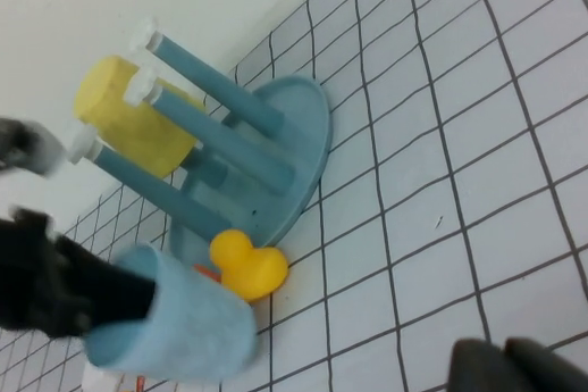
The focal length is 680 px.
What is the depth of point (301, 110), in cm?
48.6
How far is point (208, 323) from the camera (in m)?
0.36
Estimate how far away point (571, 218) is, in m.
0.29
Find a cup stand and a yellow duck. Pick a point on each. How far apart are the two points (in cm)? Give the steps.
Cup stand: pixel (300, 140), depth ≈ 46.9 cm
Yellow duck: pixel (250, 265), depth ≈ 41.2 cm
Gap in the image plane ≈ 8.8 cm
Depth gap = 46.9 − 41.2 = 5.7 cm
Total distance = √(gap in the image plane² + depth gap²) = √(8.8² + 5.7²) = 10.5 cm
